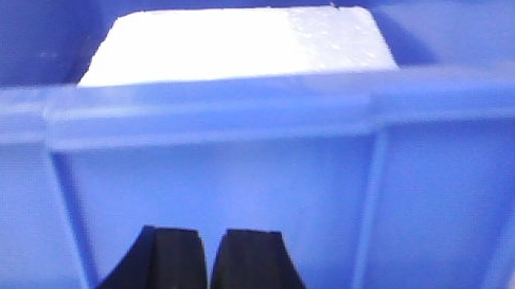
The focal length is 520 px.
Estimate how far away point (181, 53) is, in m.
0.46
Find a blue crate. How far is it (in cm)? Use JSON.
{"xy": [208, 163], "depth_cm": 23.0}
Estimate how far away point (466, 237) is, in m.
0.26
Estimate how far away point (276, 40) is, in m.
0.47
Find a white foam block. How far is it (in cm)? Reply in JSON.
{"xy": [234, 46], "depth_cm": 46.7}
